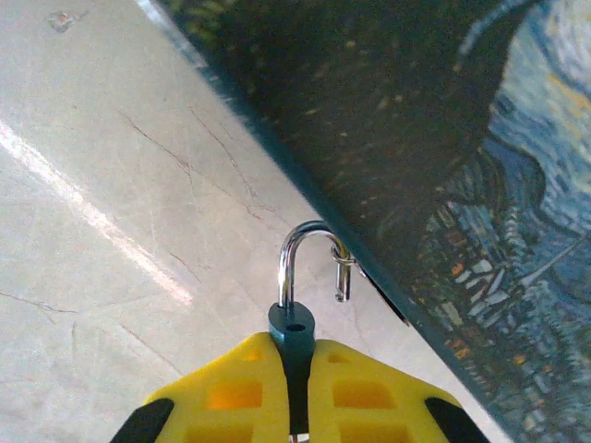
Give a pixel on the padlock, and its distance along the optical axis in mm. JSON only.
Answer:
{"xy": [293, 323], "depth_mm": 86}

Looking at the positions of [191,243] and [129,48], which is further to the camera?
[191,243]

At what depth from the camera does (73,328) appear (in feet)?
0.48

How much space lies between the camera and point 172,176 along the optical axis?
0.436ft

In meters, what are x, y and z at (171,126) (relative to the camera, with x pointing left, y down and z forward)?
(0.042, -0.034, 0.127)

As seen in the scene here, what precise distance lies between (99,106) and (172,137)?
0.03 m

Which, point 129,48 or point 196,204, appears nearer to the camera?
point 129,48

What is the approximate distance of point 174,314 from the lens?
0.15m

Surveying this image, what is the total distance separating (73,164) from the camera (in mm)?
125

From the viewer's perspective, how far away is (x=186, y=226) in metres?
0.14

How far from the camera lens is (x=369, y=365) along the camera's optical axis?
0.07 meters

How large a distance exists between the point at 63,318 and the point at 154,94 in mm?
96

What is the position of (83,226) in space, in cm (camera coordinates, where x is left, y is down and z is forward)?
(7.7, 0.1, 13.3)

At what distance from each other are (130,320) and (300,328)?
3.77 inches

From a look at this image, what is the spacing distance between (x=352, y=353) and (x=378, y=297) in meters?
0.09

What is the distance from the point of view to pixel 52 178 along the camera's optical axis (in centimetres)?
12.6

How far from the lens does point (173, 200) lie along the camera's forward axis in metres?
0.14

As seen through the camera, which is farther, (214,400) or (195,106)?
(195,106)
